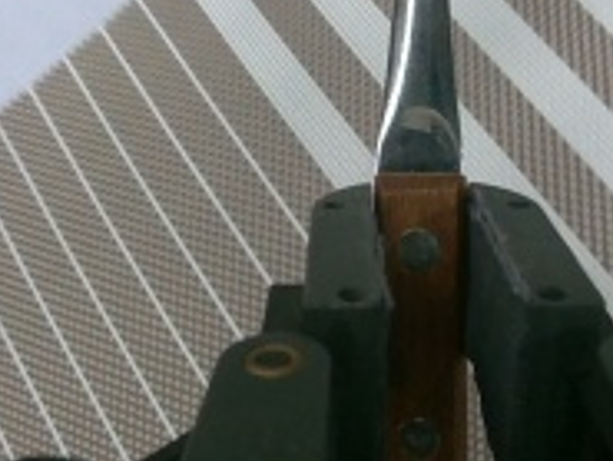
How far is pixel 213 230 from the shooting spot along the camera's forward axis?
171 millimetres

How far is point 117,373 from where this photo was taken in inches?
6.80

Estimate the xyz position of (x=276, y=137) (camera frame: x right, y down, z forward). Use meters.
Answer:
(-0.007, -0.022, 0.170)

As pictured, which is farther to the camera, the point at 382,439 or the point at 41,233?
the point at 41,233

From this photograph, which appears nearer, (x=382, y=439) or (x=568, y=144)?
(x=382, y=439)

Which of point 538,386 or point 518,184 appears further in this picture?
point 518,184

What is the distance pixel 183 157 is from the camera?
177 mm

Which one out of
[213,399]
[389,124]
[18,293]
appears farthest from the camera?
[18,293]

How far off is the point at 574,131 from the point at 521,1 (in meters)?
0.03

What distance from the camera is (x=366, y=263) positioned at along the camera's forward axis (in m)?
0.08

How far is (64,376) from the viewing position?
177mm

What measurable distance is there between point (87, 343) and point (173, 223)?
35 millimetres

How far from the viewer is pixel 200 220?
0.566 feet

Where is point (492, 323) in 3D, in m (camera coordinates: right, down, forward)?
(0.022, 0.011, 0.083)

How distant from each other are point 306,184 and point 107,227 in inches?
2.04

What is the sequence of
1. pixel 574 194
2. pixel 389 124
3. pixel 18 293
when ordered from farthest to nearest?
pixel 18 293
pixel 574 194
pixel 389 124

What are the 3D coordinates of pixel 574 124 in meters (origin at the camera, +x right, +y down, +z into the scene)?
(0.057, -0.023, 0.148)

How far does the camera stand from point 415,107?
3.93 inches

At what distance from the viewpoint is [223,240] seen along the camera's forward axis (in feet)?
0.56

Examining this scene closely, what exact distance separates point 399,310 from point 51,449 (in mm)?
115

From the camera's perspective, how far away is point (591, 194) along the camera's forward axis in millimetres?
145

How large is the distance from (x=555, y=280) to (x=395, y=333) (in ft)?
0.08
